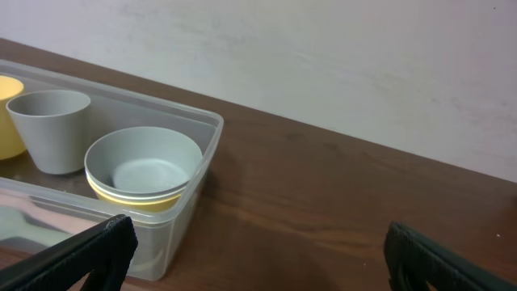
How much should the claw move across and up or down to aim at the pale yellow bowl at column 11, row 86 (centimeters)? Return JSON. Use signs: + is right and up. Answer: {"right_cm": -28.9, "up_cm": 0.7}
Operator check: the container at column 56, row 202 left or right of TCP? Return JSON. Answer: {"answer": "left"}
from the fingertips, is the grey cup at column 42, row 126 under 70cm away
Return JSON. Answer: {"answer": true}
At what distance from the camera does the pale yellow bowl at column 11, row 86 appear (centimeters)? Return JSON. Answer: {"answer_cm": 30.5}
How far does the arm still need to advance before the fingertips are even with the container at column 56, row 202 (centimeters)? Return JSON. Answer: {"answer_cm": 7.9}
